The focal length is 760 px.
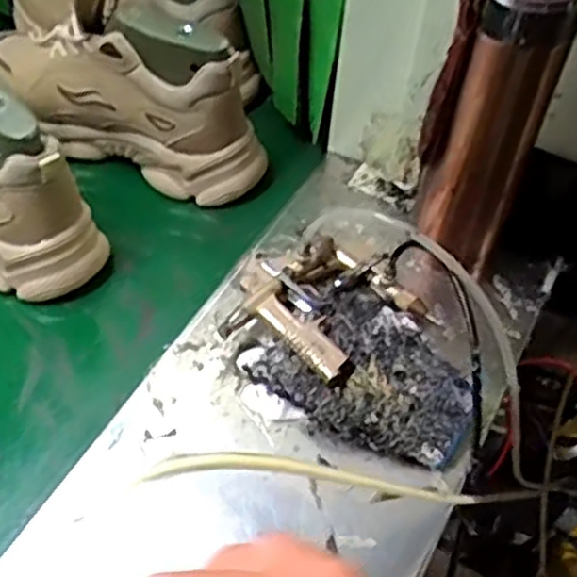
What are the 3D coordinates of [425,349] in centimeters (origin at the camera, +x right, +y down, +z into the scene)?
(9.8, 4.6, 55.0)

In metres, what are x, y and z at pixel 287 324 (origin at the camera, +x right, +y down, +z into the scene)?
(-0.001, 0.029, 0.566)

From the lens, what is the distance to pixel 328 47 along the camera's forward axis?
707 mm

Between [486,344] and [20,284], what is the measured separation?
371 mm

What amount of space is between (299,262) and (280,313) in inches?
2.01

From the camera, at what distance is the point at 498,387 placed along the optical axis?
1.869 feet

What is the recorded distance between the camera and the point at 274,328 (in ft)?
1.85

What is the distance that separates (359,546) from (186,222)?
0.38 m

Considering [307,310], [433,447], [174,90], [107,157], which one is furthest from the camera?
[107,157]

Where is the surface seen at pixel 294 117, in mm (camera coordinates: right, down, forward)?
(5, -161, 780)

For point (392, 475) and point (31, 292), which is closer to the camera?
point (392, 475)

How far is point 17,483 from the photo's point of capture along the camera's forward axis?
50.0 cm

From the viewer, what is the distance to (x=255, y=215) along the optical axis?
0.73m

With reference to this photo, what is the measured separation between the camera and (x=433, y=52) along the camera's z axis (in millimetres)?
616

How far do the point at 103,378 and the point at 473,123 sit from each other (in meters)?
0.33

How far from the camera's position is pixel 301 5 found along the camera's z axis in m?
0.70

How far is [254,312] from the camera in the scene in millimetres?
567

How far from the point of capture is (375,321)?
1.855 feet

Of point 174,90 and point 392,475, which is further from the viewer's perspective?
point 174,90

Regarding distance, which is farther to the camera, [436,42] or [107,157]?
[107,157]

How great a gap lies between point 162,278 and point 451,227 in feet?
0.80

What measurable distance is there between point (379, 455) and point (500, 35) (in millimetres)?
275

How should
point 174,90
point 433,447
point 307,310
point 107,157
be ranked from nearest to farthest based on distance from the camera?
point 433,447 → point 307,310 → point 174,90 → point 107,157
